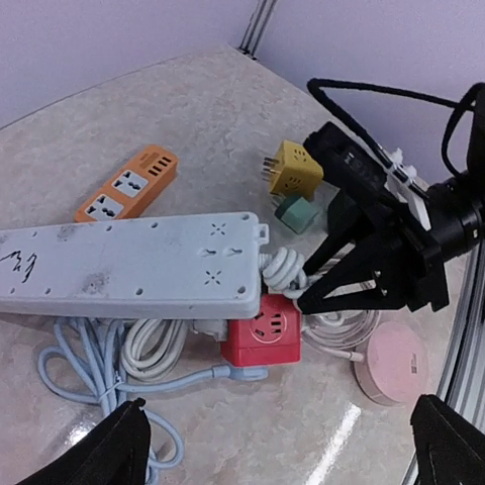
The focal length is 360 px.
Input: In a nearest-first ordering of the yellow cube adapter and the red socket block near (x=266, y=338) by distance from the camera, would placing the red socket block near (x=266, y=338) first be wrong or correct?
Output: correct
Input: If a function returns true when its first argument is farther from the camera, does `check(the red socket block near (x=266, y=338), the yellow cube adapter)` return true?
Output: no
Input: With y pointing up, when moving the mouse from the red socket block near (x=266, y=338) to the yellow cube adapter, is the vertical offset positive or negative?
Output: positive
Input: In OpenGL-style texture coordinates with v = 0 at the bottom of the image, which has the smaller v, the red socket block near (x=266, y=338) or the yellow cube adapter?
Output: the red socket block
